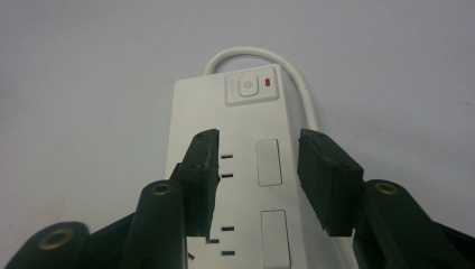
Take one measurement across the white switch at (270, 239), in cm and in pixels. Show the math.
Physical span ≈ 1.3 cm
Edge pixels: (262, 240), (286, 239)
Span in the image = sqrt((286 - 262)^2 + (240 - 239)^2) = 24 px
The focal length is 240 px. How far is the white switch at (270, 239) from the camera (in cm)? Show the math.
Depth = focal length * physical span / span in the image = 240 * 1.3 / 24 = 13.0 cm
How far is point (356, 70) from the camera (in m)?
0.19
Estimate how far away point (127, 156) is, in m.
0.20
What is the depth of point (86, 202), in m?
0.19
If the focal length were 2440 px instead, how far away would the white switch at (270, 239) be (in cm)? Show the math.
Depth = focal length * physical span / span in the image = 2440 * 1.3 / 24 = 132.2 cm
